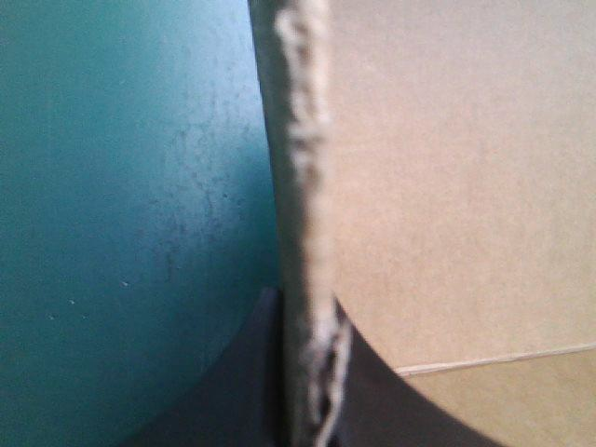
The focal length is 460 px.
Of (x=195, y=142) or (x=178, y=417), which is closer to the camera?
(x=178, y=417)

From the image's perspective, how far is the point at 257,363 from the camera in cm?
8.1

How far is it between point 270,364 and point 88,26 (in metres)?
0.280

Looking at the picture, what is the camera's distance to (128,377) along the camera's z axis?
0.273 meters

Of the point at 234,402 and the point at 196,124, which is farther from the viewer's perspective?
the point at 196,124

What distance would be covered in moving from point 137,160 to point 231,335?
124mm

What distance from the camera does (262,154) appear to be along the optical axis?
0.301 metres

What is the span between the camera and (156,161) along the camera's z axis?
0.952 feet

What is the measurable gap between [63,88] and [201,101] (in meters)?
0.082

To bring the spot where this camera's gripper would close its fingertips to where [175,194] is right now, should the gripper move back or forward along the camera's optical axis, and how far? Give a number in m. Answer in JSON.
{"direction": "forward", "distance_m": 0.170}

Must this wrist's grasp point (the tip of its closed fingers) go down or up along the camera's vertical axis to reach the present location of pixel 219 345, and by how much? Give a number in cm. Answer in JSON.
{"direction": "down", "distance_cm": 5.8}

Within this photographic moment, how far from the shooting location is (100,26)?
0.963ft

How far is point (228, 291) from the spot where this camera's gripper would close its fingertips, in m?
0.175

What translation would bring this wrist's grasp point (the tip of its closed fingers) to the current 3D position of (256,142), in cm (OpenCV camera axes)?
(-2.6, -6.9, 18.2)

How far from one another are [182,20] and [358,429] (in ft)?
0.968

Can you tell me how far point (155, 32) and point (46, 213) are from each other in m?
0.132

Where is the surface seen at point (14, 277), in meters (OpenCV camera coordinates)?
(-0.161, 0.045, 0.268)

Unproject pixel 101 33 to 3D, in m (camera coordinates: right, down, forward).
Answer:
(-0.122, -0.106, 0.293)

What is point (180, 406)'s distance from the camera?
0.068 m

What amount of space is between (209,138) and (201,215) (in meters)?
0.050

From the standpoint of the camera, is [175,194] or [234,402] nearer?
[234,402]

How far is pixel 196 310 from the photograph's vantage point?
0.930 ft

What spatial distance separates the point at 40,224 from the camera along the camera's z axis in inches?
10.76

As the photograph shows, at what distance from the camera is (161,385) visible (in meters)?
0.276

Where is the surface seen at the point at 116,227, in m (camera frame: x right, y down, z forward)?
(-0.108, 0.017, 0.281)
